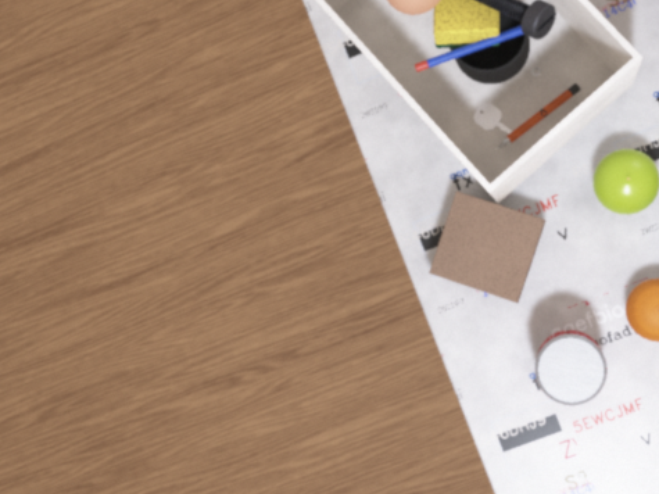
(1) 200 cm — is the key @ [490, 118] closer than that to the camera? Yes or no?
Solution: yes
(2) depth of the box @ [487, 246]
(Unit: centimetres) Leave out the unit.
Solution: 134
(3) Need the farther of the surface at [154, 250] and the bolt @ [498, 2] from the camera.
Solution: surface at [154, 250]
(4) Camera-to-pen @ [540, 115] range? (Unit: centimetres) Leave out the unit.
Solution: 137
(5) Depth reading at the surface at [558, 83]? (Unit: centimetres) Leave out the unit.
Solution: 138
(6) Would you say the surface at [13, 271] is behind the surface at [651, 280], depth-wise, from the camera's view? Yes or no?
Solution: yes
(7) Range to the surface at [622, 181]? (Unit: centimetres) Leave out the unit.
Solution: 130
